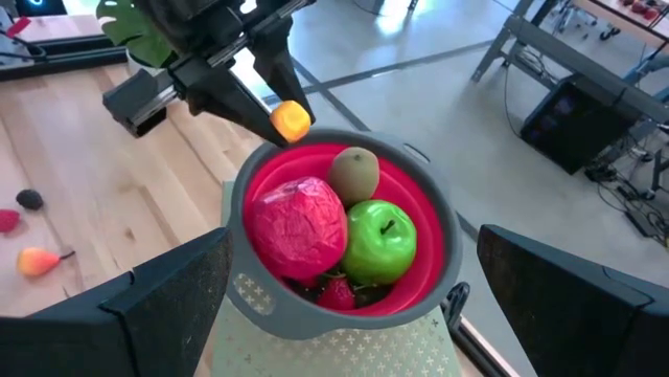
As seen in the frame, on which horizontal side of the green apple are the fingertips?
Left

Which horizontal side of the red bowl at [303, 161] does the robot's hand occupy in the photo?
Right

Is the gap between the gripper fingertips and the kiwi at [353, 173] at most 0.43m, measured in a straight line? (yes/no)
Yes

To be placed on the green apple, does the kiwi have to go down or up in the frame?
Down

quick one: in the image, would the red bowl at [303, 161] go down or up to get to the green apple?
Down

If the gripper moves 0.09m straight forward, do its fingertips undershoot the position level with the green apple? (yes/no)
Yes

